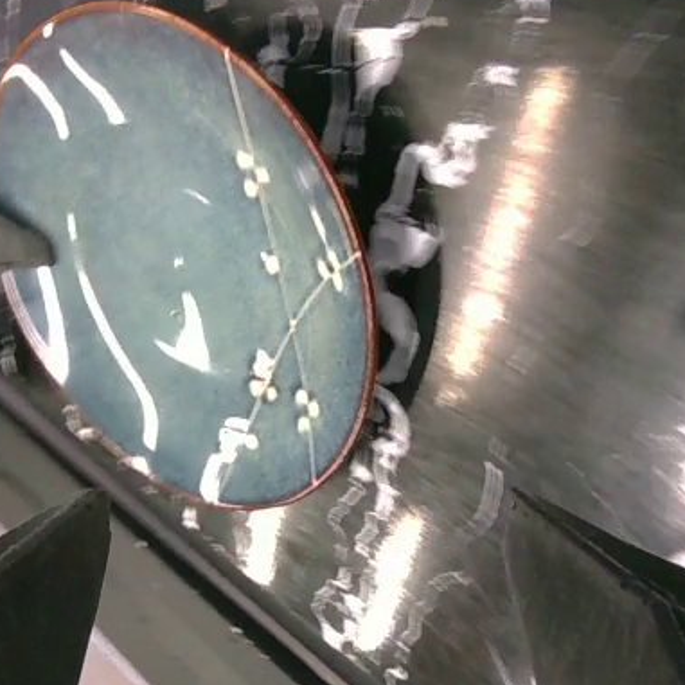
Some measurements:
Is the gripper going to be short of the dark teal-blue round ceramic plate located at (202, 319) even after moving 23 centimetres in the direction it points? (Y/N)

N

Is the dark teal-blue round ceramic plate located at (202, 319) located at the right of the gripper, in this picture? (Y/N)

N

